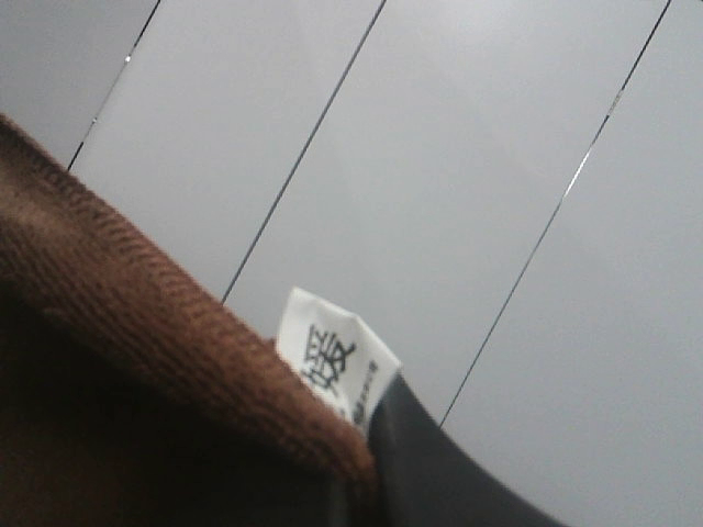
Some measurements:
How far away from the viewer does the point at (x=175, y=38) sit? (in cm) The point at (x=175, y=38) sits about 74.3 centimetres away.
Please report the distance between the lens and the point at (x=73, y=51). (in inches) About 29.3 inches.
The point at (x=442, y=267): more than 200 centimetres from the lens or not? nope
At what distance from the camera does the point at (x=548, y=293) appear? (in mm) Looks like 777 millimetres.
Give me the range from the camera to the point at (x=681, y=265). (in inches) Somewhere near 30.2 inches.
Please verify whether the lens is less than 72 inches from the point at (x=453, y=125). yep
